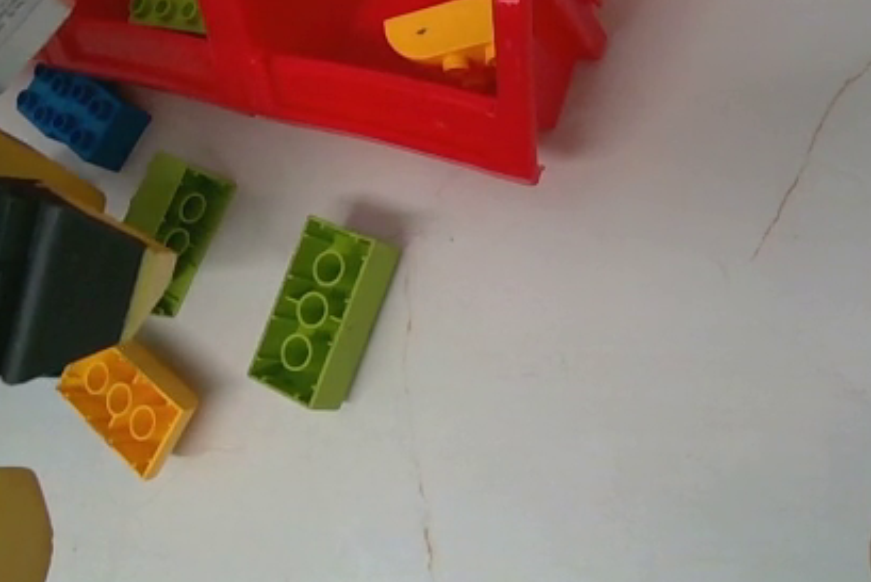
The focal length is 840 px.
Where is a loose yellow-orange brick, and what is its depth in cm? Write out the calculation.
Pixel: (130, 406)
Opposite edges: (99, 433), (169, 364)
Span in the image = √((169 − 99)² + (433 − 364)²) = 98 px
Real span ≈ 3.7 cm
Depth = focal length × real span / span in the image = 840 × 3.7 / 98 = 31.7 cm
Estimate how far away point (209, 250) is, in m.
0.36
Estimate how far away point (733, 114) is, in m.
0.27
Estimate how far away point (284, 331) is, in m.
0.31
